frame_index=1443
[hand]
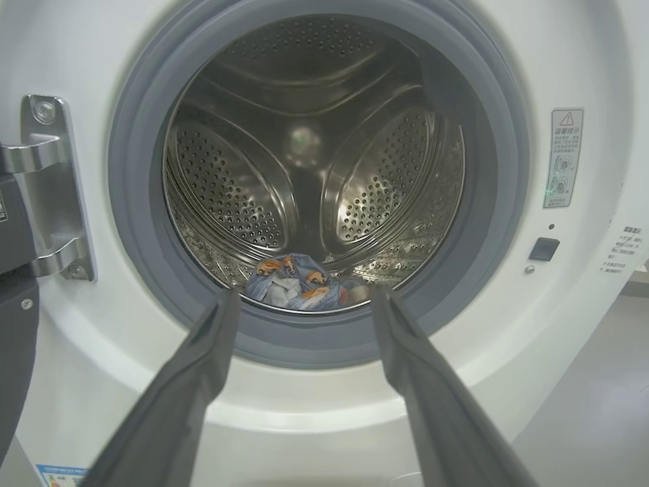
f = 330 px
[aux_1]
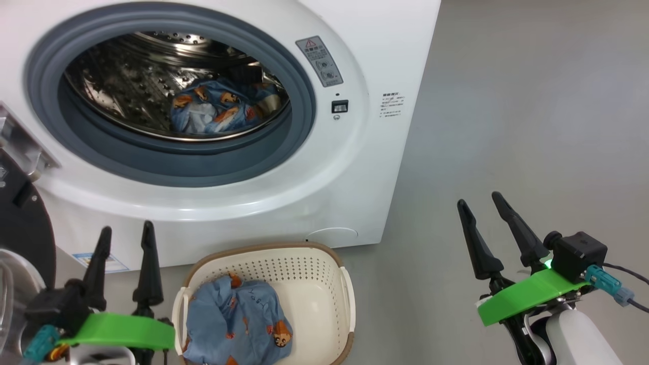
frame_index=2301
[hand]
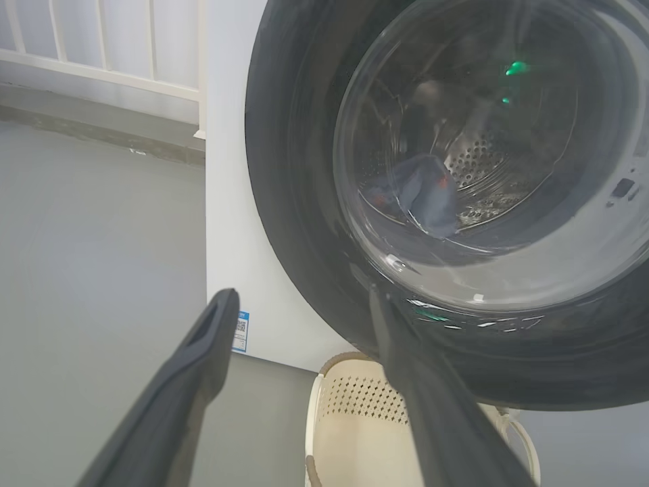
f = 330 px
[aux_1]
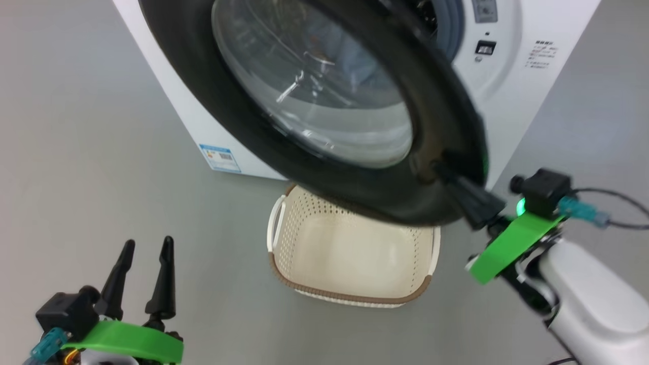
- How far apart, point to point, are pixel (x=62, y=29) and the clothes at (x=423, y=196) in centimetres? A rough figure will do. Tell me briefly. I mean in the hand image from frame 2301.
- 116 centimeters
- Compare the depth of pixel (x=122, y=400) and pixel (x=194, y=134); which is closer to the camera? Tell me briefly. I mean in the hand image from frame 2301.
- Pixel (x=122, y=400).
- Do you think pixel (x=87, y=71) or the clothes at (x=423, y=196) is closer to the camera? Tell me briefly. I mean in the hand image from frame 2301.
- The clothes at (x=423, y=196).
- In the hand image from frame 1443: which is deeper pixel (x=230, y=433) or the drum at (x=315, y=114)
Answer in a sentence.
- The drum at (x=315, y=114) is the more distant one.
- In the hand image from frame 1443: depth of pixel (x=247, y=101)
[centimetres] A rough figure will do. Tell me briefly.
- 49 centimeters from the camera.
